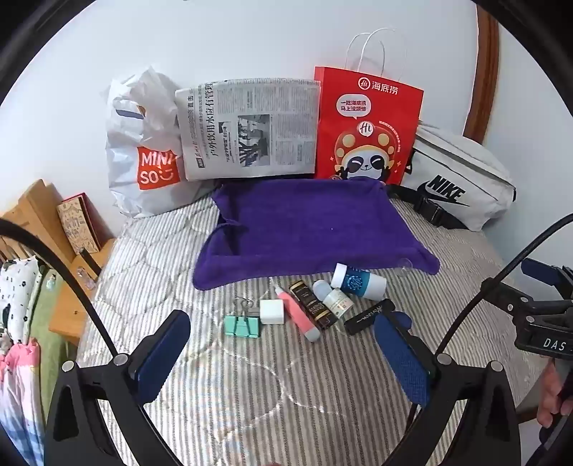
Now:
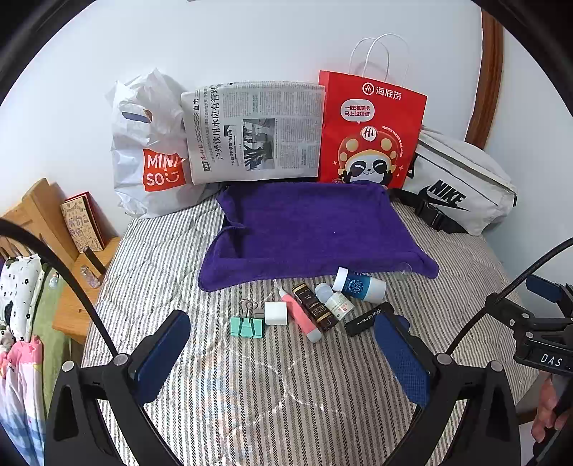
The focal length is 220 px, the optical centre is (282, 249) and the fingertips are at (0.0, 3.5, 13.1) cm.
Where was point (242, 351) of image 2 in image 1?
[237, 351]
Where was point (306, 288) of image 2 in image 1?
[304, 286]
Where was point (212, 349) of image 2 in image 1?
[207, 349]
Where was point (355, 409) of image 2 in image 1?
[355, 411]
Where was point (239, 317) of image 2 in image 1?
[234, 316]
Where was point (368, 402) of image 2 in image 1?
[368, 404]
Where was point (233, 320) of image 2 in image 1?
[228, 319]
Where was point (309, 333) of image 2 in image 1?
[307, 331]
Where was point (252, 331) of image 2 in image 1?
[248, 330]
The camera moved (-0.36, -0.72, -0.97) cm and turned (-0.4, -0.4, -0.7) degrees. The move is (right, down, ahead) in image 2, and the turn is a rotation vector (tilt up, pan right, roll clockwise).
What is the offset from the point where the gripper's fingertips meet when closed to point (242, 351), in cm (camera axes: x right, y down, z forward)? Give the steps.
In image 1: (237, 351)
Lens distortion: small
Without the rotation = (237, 351) rotated by (0.4, 0.4, 0.7) degrees = (238, 348)
Shift in x = 238 − 242 = -4 px, too small to triangulate
Depth ≈ 25.3 cm
Right of the camera ≈ -5.1 cm
Down from the camera ≈ 12.9 cm
Offset = (right, down, depth) − fingertips = (-5.1, 12.9, 25.3) − (0.0, 3.5, 13.1) = (-5.1, 9.4, 12.2) cm
Between the fingers? no
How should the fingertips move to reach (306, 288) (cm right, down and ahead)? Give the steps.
In image 1: (304, 286)
Lens distortion: small
Without the rotation = (304, 286) rotated by (0.4, 0.4, 0.7) degrees = (305, 285)
Shift in y = 285 − 288 = -3 px, too small to triangulate
Depth ≈ 30.8 cm
Right of the camera = (x − centre x) × depth / focal length = (306 − 282) × 30.8 / 220 = 3.4 cm
Down from the camera = (y − centre y) × depth / focal length = (288 − 249) × 30.8 / 220 = 5.5 cm
Offset = (right, down, depth) − fingertips = (3.4, 5.5, 30.8) − (0.0, 3.5, 13.1) = (3.4, 2.0, 17.7) cm
Between the fingers? no
